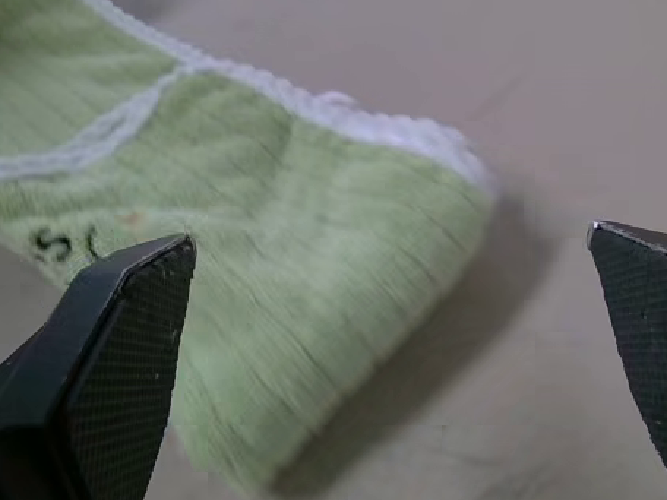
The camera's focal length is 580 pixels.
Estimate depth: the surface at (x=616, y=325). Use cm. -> 9.5 cm.
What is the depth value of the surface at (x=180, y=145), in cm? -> Close to 21.6 cm.
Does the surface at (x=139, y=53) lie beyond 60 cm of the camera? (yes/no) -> No.
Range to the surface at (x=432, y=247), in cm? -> 15.6 cm or so.
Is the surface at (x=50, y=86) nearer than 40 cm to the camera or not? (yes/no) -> Yes.
